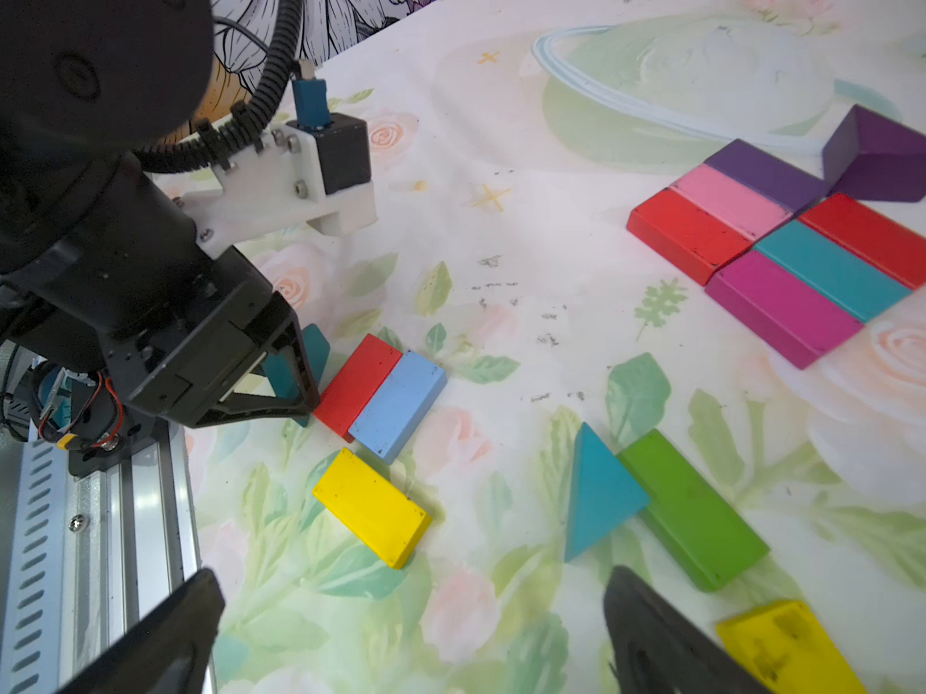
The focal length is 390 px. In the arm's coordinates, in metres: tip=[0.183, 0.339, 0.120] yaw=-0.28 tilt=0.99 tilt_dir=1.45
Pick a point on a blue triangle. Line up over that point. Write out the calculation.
Blue triangle: pixel (602, 493)
Spot straight below the gripper: (466, 591)
Gap right in the image ≈ 0.063 m
Gap up in the image ≈ 0.034 m
Image right, in the arm's axes = (cos(yaw), sin(yaw)) = (cos(-0.28), sin(-0.28)) = (0.961, -0.276)
Image up, in the arm's axes = (-sin(yaw), cos(yaw)) = (0.276, 0.961)
Move = gap right · image right + gap up · image up = 0.063 · (0.961, -0.276) + 0.034 · (0.276, 0.961) = (0.070, 0.015) m
New position = tip + move = (0.183, 0.339) + (0.070, 0.015) = (0.253, 0.354) m
Distance to move = √(0.070² + 0.015²) = 0.072 m
Lined up to begin with (within 0.02 m)? 0.072 ≥ 0.02, so no
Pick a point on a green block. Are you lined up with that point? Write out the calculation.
Green block: pixel (689, 512)
Spot straight below the gripper: (466, 591)
Gap right in the image ≈ 0.099 m
Gap up in the image ≈ 0.028 m
Image right, in the arm's axes = (cos(yaw), sin(yaw)) = (cos(-0.28), sin(-0.28)) = (0.961, -0.276)
Image up, in the arm's axes = (-sin(yaw), cos(yaw)) = (0.276, 0.961)
Move = gap right · image right + gap up · image up = 0.099 · (0.961, -0.276) + 0.028 · (0.276, 0.961) = (0.103, 0.000) m
New position = tip + move = (0.183, 0.339) + (0.103, 0.000) = (0.286, 0.339) m
Distance to move = √(0.103² + 0.000²) = 0.103 m
Lined up (within 0.02 m)? 0.103 ≥ 0.02, so no
